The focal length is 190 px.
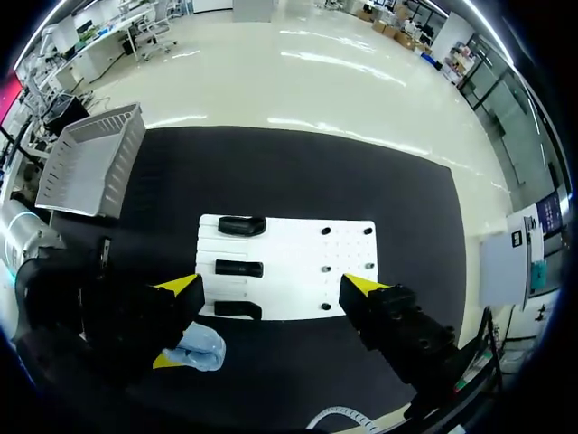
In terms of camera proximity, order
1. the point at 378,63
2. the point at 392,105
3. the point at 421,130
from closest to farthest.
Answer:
the point at 378,63 → the point at 392,105 → the point at 421,130

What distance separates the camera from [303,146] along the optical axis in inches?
13.71

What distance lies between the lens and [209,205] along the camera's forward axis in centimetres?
29.4

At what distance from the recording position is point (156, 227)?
0.272 metres

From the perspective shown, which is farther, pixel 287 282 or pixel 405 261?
pixel 405 261

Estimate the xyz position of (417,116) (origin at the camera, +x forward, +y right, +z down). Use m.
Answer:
(0.342, 0.353, -0.239)

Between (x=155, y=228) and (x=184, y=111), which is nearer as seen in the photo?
(x=155, y=228)

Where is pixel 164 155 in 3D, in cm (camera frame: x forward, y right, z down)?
(31.3, -21.9, -10.7)

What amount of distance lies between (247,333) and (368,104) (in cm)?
49.3

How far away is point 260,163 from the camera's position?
0.326 metres

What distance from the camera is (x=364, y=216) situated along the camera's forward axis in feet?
1.039

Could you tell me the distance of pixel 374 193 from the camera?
0.334m

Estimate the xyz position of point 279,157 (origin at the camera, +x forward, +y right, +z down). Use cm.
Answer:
(33.4, 0.3, -9.5)

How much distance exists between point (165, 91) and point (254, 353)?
0.507m

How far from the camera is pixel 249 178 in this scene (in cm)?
31.5

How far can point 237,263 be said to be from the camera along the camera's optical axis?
24.8 cm

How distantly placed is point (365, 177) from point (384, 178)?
0.050 metres

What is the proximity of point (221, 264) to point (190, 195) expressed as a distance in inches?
5.19

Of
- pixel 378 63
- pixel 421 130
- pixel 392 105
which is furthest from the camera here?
pixel 421 130

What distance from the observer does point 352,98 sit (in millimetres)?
333

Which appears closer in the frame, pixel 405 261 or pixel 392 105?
pixel 405 261

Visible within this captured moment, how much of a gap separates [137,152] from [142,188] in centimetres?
9.6

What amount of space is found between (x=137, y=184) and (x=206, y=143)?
6.21 inches
